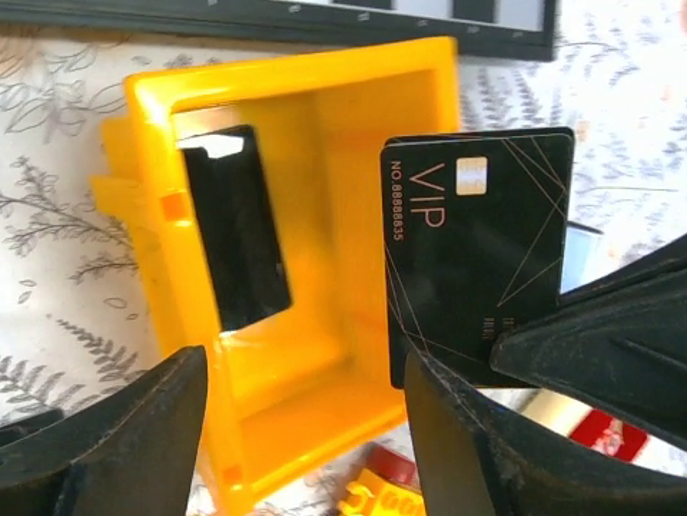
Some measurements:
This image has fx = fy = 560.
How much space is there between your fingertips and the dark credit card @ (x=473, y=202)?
7.0 centimetres

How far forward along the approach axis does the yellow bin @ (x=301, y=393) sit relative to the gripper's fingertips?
6.0 centimetres

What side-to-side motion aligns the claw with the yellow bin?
left by 0.3 centimetres

